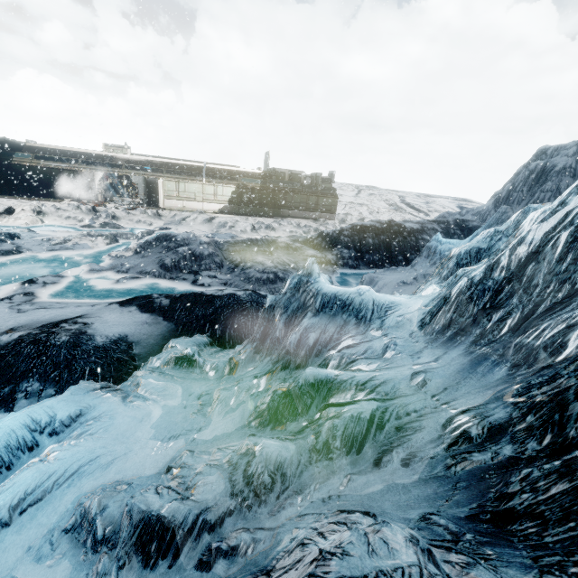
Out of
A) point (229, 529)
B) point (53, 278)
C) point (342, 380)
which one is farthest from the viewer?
point (53, 278)

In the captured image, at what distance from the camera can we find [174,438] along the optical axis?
3990 millimetres

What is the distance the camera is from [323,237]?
68.8 ft

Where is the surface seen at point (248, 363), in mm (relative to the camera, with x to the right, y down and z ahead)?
(-671, 1244, 4824)

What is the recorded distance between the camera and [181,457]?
3559 mm

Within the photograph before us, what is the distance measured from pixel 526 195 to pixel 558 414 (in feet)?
118

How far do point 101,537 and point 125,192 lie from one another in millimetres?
37237

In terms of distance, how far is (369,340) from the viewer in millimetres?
3594

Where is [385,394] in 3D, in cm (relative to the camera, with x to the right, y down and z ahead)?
(91, 100, 275)

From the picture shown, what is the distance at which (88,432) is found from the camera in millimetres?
4500

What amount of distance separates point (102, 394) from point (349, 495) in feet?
16.1

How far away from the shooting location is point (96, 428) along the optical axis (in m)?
4.54

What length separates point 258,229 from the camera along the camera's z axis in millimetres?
26469

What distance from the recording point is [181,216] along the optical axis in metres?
26.5

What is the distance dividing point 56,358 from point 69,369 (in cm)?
44

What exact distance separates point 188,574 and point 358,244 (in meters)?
19.4

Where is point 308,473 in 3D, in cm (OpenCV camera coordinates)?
(17, 162, 253)

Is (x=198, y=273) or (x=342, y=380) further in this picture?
(x=198, y=273)

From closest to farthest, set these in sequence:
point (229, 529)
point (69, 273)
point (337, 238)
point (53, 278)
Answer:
point (229, 529), point (53, 278), point (69, 273), point (337, 238)

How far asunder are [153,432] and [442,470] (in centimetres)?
395

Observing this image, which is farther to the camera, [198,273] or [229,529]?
[198,273]

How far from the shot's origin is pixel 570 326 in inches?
80.0
